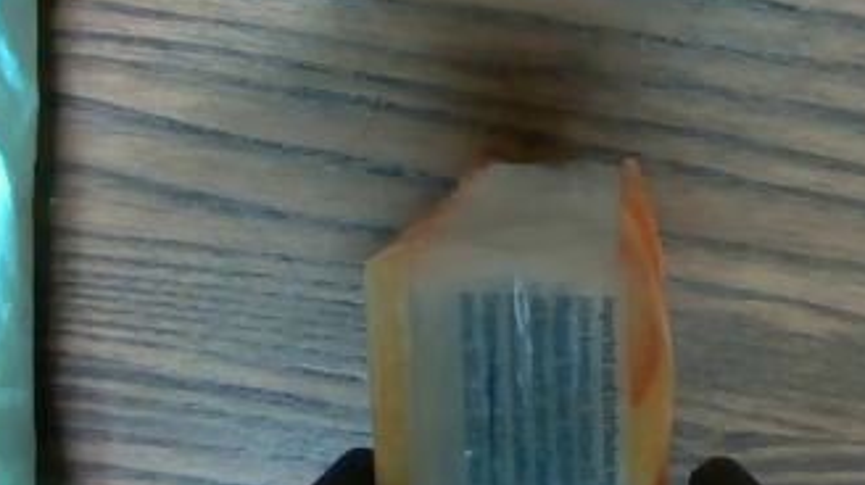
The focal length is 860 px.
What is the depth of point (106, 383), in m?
0.13
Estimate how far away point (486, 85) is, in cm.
12.3
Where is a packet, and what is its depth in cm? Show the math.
Position in the image: (518, 317)
Edges: (375, 412), (671, 412)
Apparent size = 671 - 375 = 296 px
True size ≈ 2.6 cm
Distance from the camera = focal length × true size / apparent size = 860 × 2.6 / 296 = 7.6 cm
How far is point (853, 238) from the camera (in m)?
0.13
